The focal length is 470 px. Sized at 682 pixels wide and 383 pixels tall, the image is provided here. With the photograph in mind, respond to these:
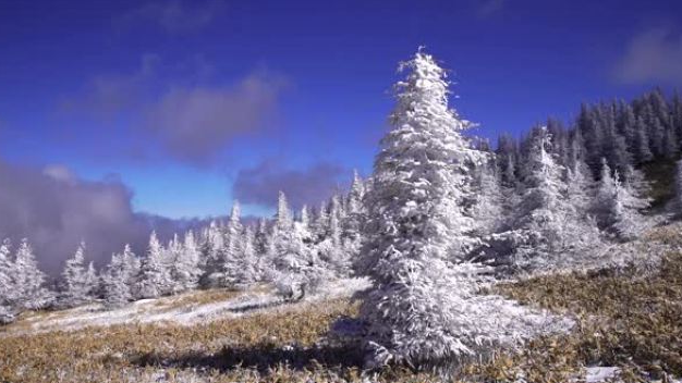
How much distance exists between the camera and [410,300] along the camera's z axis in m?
11.2

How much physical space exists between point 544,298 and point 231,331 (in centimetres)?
1350

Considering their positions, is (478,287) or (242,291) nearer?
(478,287)

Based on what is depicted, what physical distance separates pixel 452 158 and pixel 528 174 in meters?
18.5

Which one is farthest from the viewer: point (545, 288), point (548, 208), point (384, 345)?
point (548, 208)

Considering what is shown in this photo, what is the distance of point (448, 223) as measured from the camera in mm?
12310

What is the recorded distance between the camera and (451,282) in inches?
463

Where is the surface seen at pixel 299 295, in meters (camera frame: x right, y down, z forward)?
(-3.15, 7.81, 35.50)

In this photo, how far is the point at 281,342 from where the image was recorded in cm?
1768

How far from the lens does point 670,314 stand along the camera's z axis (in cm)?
1321

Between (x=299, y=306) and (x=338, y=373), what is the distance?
58.3 feet

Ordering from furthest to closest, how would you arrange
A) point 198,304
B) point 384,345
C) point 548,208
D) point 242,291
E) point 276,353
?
point 242,291 → point 198,304 → point 548,208 → point 276,353 → point 384,345

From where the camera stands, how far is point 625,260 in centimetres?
2363

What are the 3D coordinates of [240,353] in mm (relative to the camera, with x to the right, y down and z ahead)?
(-3361, 5394, 15772)

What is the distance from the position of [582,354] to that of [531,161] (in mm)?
19777

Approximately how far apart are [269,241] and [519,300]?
62.5m

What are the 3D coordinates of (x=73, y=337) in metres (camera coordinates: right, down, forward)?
(-14.14, 7.74, 25.06)

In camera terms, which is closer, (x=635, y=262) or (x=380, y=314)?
(x=380, y=314)

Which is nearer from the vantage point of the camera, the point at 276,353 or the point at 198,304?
the point at 276,353

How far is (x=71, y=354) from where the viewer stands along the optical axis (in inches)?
771

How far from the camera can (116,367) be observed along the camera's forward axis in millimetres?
15574

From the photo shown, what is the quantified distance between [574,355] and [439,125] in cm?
654

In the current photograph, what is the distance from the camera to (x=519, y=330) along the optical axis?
13.5m
